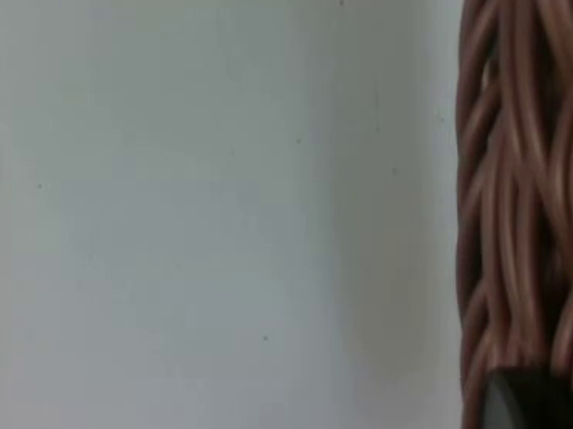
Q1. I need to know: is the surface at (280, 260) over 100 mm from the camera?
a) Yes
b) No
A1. a

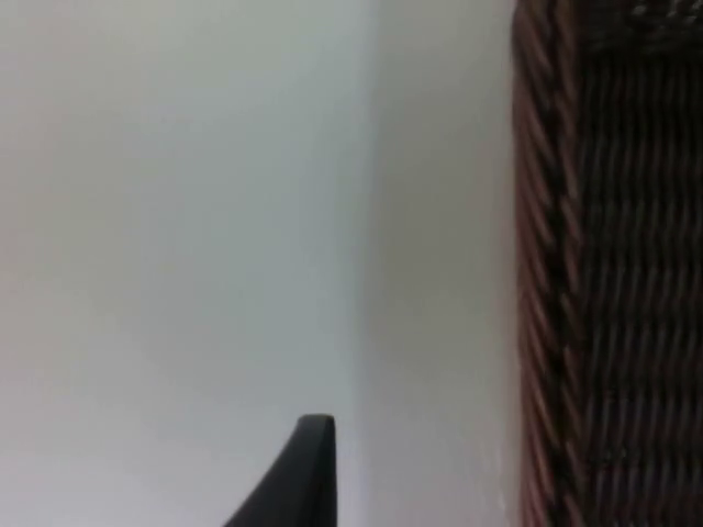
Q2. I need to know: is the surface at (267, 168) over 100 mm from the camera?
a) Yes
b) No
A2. a

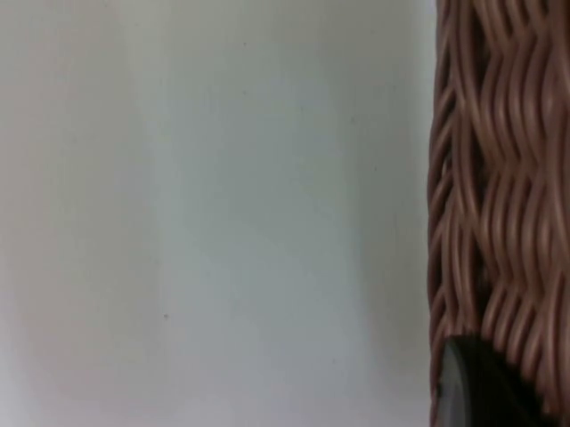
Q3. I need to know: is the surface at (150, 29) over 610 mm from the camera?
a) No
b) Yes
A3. a

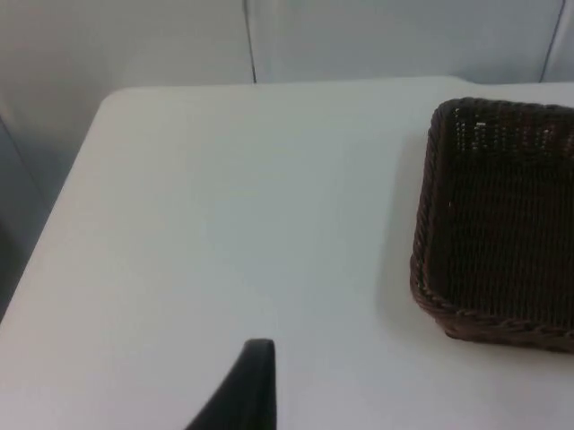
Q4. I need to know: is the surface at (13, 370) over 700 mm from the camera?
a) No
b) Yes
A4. a

